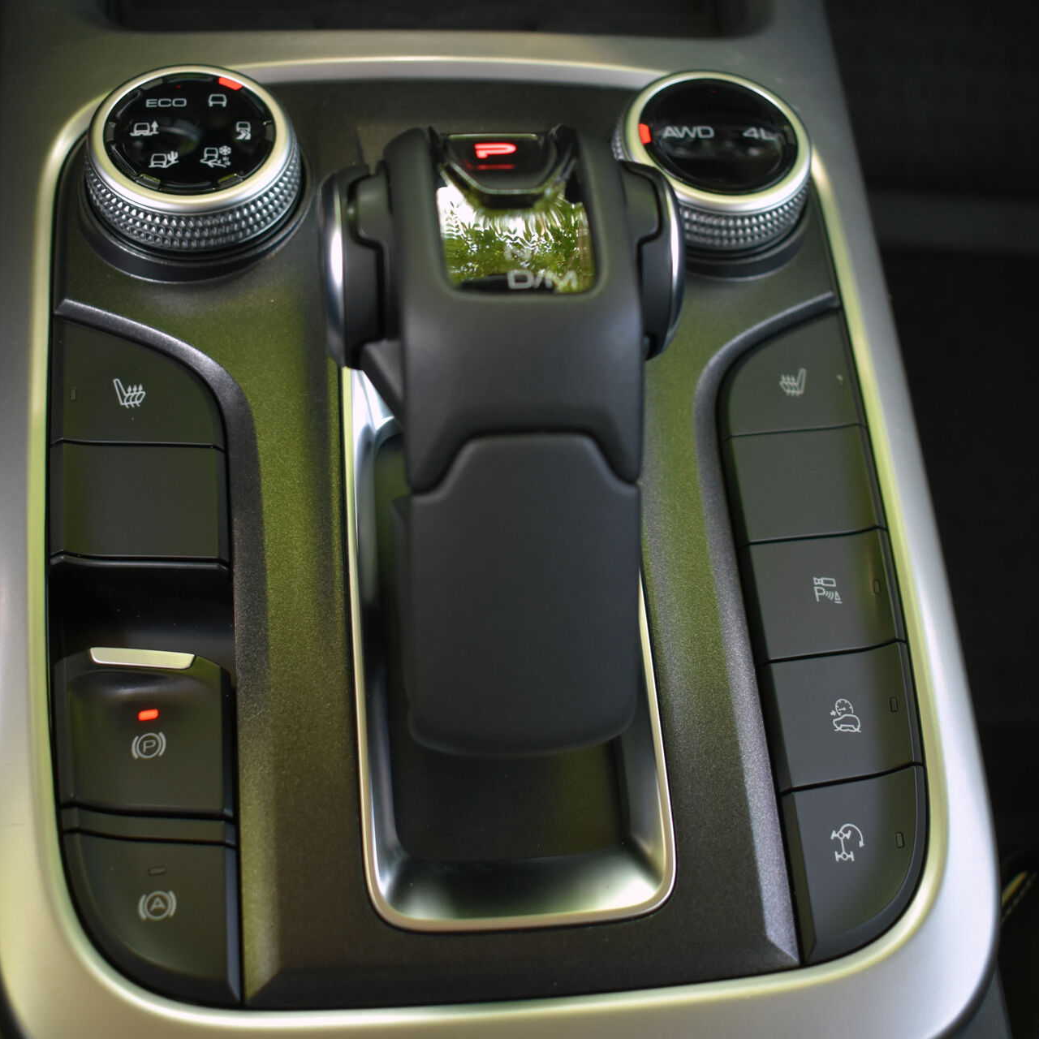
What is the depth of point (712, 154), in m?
0.381
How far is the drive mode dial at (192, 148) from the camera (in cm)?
36.8
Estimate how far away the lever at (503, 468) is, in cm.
30.7
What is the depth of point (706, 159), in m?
0.381
